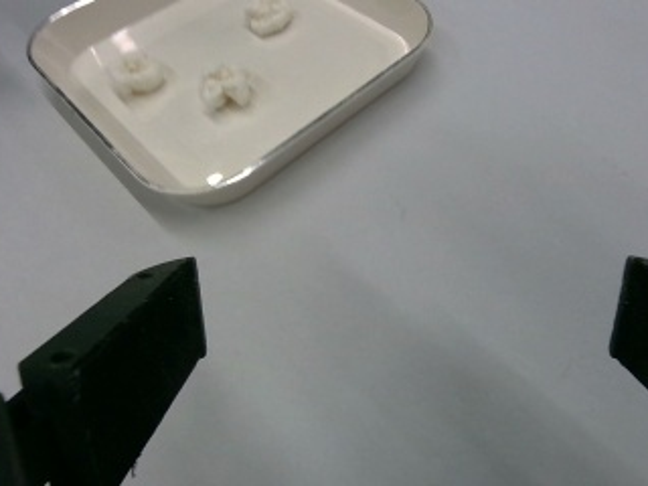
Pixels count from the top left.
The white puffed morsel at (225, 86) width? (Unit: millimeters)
21
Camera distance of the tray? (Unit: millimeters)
186
